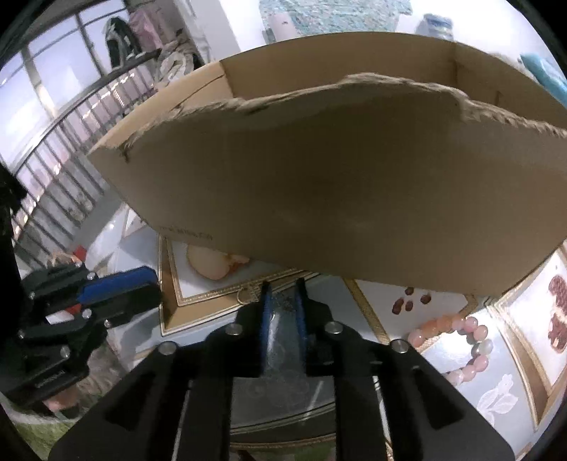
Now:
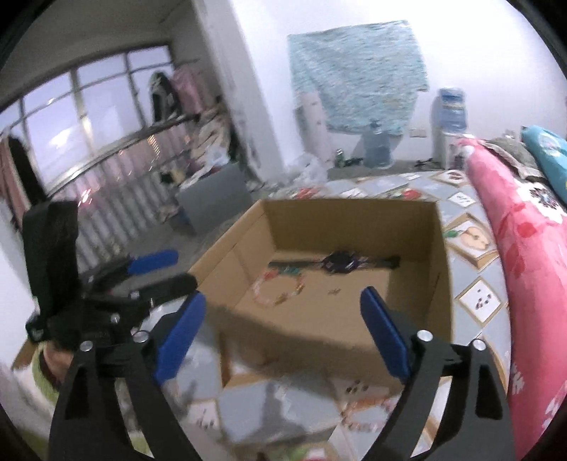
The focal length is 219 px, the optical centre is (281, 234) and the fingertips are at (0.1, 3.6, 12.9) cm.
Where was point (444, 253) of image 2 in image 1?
[500, 69]
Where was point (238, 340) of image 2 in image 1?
[186, 240]
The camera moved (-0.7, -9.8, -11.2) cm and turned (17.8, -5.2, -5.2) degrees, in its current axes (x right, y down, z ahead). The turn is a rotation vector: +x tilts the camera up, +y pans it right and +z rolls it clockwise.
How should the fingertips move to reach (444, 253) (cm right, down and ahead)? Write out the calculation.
In image 1: (500, 69)
Lens distortion: too large to triangulate
Depth ≈ 17.4 cm
Right of the camera ≈ 16.3 cm
Down from the camera ≈ 1.9 cm
From the fingertips = (right, down, depth) - fingertips = (16.3, 1.9, 17.4) - (0.1, 3.6, 12.9) = (16.2, -1.7, 4.5) cm
Between the fingers? no
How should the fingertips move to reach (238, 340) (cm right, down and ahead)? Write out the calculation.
In image 1: (186, 240)
Lens distortion: too large to triangulate
Depth ≈ 26.9 cm
Right of the camera ≈ -5.8 cm
Down from the camera ≈ 14.4 cm
From the fingertips = (right, down, depth) - fingertips = (-5.8, 14.4, 26.9) - (0.1, 3.6, 12.9) = (-5.9, 10.8, 14.0) cm
Between the fingers? no
